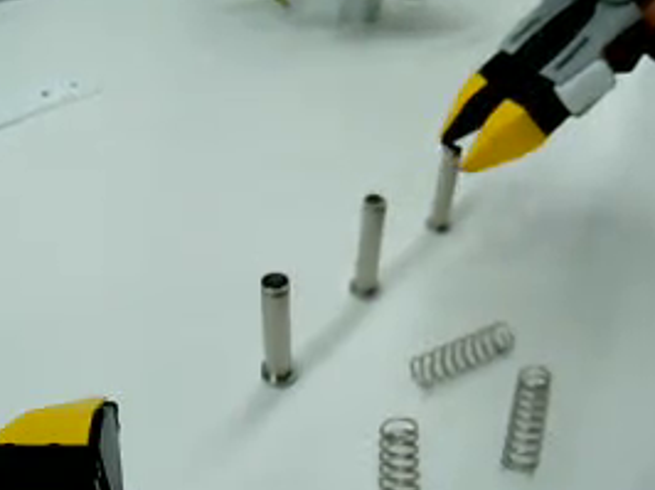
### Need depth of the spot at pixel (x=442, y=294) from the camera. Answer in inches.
11.5in

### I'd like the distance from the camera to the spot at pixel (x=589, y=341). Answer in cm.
26.1cm

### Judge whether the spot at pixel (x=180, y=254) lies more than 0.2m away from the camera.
yes

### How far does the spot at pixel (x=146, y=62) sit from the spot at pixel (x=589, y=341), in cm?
53.5cm

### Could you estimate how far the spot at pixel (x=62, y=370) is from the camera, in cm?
22.8cm

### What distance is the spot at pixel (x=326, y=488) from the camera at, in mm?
196mm

